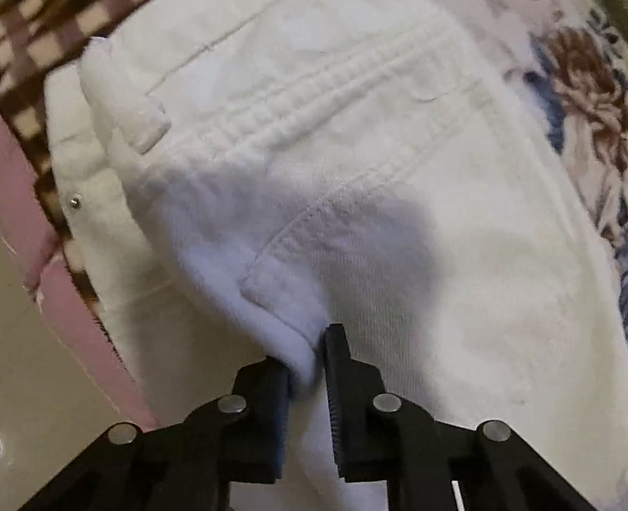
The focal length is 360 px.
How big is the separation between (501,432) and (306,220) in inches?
3.58

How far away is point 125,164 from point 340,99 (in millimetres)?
82

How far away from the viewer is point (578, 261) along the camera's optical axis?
175 mm

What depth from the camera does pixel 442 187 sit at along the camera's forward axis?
147 mm

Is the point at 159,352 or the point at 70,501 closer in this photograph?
the point at 70,501

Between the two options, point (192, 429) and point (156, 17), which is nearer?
point (192, 429)

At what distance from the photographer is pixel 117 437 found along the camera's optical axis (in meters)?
0.064

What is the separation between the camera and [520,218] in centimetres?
16.1

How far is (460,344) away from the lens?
145 mm

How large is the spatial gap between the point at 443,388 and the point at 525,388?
0.065 metres

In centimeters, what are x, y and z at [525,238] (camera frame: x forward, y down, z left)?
(16.1, -0.8, -10.8)

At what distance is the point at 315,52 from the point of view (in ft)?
0.412

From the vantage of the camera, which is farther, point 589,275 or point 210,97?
point 589,275

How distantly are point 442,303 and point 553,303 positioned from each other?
0.273 ft

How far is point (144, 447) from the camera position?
6.5cm

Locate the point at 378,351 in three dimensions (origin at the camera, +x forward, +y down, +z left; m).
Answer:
(0.133, 0.036, -0.024)

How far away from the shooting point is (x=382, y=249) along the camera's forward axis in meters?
0.135
